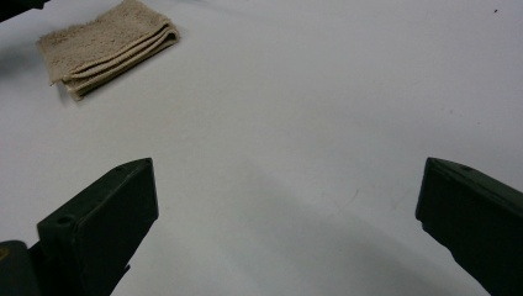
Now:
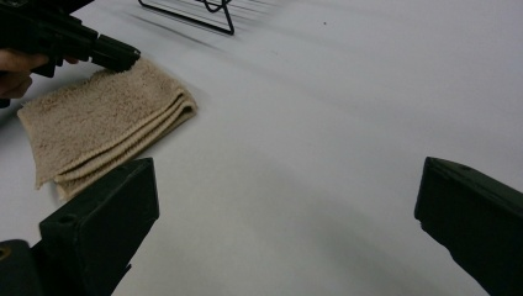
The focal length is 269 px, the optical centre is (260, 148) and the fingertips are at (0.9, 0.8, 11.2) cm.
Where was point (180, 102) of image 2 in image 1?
[166, 31]
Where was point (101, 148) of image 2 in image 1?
[100, 60]
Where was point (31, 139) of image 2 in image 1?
[45, 59]
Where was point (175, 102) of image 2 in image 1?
[162, 30]
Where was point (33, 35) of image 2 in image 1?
out of view
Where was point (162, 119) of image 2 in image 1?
[150, 42]
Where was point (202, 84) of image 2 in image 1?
[185, 23]
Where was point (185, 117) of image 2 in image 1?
[170, 43]
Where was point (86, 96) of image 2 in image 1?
[91, 31]
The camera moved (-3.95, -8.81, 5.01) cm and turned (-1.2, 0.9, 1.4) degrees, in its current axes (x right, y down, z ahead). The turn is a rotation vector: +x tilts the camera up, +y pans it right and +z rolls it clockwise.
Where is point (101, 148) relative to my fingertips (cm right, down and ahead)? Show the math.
Match in image 1: (100, 60)
Lens distortion: small
Without the rotation = (100, 60) rotated by (1.2, -0.9, -1.4) degrees = (91, 57)
Disparity in y = 57 - 148 = -91 px
Pixels from centre = 57 - 148 = -91 px
Depth = (focal length × move down - pixels from centre × move ahead) / disparity = (269 × (-8.81) - (-91) × 5.01) / (-91) = (-2369.89 - (-455.91)) / (-91) = -1913.98 / (-91) = 21.0 cm
Right of the camera = (x - centre x) × depth / focal length = (101 - 260) × 21.0 / 269 = -12.4 cm
Down from the camera = (y - centre y) × depth / focal length = (148 - 148) × 21.0 / 269 = 0.0 cm
Offset = (right, down, depth) - fingertips = (-12.4, 0.0, 21.0) - (0.9, 0.8, 11.2) = (-13.3, -0.8, 9.8) cm
Between the fingers? no
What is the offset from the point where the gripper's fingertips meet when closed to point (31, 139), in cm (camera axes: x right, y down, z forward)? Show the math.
Match in image 1: (45, 59)
Lens distortion: small
Without the rotation = (45, 59) rotated by (1.2, -0.9, -1.4) degrees = (34, 57)
Disparity in y = 57 - 139 = -82 px
Pixels from centre = 57 - 148 = -91 px
Depth = (focal length × move down - pixels from centre × move ahead) / disparity = (269 × (-8.81) - (-91) × 5.01) / (-82) = (-2369.89 - (-455.91)) / (-82) = -1913.98 / (-82) = 23.3 cm
Right of the camera ≈ -20.1 cm
Down from the camera ≈ -0.8 cm
Offset = (right, down, depth) - fingertips = (-20.1, -0.8, 23.3) - (0.9, 0.8, 11.2) = (-21.0, -1.6, 12.1) cm
Between the fingers? no
